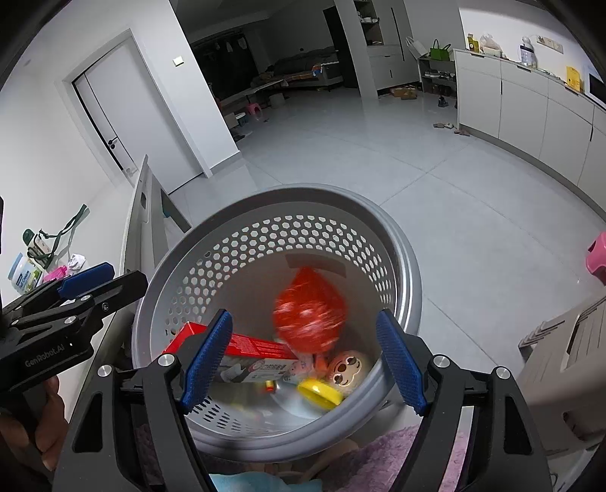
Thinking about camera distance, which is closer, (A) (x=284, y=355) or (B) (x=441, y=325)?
(A) (x=284, y=355)

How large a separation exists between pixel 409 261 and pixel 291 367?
25.4 centimetres

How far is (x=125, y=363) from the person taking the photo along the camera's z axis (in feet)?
0.584

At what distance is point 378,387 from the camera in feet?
0.328

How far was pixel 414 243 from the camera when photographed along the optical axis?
1.032m

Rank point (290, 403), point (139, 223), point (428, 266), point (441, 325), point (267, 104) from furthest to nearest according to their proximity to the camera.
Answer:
1. point (267, 104)
2. point (428, 266)
3. point (441, 325)
4. point (139, 223)
5. point (290, 403)

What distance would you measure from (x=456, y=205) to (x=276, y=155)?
5.399ft

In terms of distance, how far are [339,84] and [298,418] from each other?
16.175ft

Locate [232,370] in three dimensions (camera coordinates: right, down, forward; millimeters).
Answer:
(-79, 123, 226)

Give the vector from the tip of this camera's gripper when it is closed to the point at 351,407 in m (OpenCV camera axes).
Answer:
(0.022, 0.037, -0.033)

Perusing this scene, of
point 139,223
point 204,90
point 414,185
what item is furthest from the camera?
point 204,90

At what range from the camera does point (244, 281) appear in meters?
0.326

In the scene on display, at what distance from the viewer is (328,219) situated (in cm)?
25.1

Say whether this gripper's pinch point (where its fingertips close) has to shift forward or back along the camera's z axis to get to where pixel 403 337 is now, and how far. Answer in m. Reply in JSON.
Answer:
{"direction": "back", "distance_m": 0.041}

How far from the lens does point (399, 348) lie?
0.278ft

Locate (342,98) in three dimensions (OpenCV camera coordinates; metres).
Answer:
(0.610, -2.504, 2.975)

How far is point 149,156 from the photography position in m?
1.983

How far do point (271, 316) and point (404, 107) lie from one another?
2973mm

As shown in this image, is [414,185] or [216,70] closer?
[414,185]

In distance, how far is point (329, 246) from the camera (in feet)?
0.926

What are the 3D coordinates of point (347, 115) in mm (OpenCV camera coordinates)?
(524, -1701, 2362)

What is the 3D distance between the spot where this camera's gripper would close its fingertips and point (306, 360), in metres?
0.222

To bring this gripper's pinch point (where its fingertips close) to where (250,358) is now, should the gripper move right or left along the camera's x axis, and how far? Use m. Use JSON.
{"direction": "left", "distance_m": 0.060}

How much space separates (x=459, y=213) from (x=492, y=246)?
0.271m

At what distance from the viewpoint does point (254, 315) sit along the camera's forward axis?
1.180 feet

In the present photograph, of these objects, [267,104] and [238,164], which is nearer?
[238,164]

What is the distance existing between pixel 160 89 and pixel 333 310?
7.944 feet
